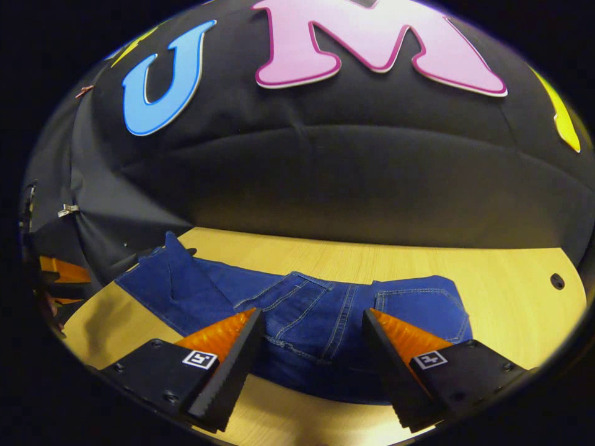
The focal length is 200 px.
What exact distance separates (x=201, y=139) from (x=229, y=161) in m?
0.078

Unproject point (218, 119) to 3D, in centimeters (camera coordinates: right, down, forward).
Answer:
(-13.3, -19.3, 26.7)

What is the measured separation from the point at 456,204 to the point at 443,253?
12.1 cm

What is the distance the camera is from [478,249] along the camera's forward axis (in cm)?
26.7

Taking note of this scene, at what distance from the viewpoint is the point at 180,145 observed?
0.322m

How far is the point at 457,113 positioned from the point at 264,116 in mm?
268

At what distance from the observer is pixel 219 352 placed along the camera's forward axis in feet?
0.265

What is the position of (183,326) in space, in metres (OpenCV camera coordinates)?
(-0.168, 0.165, 0.214)

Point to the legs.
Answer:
[179, 285]

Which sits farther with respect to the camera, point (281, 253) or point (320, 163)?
point (281, 253)

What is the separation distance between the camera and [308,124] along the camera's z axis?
23.8 cm

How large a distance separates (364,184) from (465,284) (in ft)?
0.812

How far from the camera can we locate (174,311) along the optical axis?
23.9 centimetres

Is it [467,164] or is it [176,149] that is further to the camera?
[176,149]

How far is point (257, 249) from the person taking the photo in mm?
405

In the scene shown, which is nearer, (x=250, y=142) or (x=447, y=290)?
(x=447, y=290)

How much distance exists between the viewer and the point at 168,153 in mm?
345

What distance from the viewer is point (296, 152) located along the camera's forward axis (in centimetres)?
27.3
